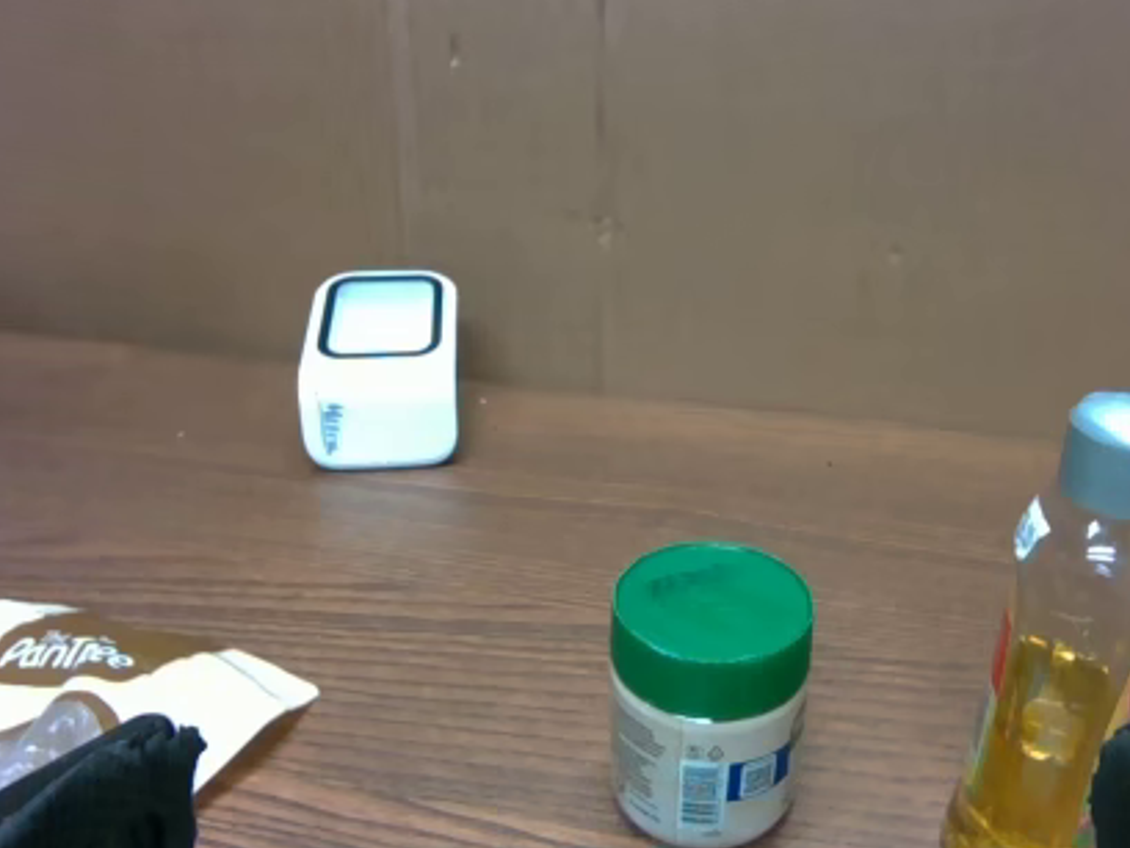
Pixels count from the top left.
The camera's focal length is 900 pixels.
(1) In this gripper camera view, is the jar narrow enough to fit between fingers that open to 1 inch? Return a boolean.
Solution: false
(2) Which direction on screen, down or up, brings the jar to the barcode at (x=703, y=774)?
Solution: down
